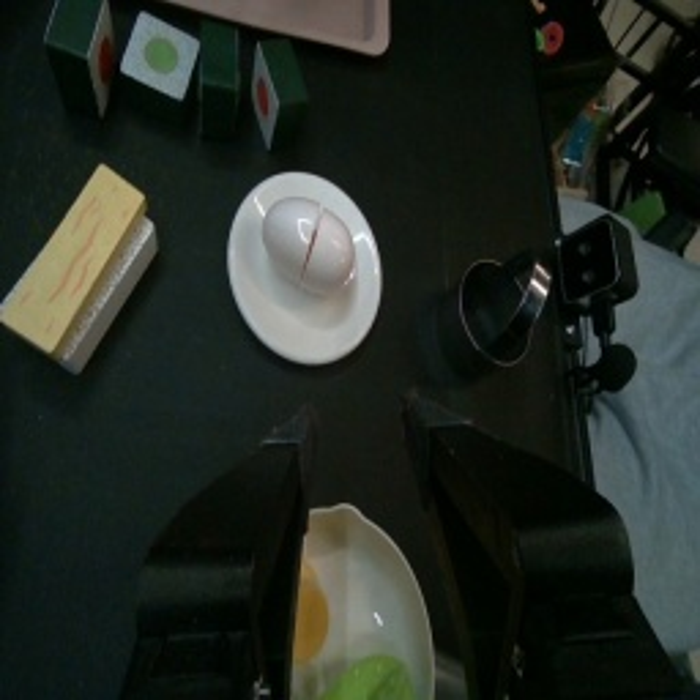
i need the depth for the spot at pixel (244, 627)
~3 in.
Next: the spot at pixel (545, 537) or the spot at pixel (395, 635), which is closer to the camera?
The spot at pixel (545, 537).
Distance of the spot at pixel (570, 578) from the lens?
~3 in.
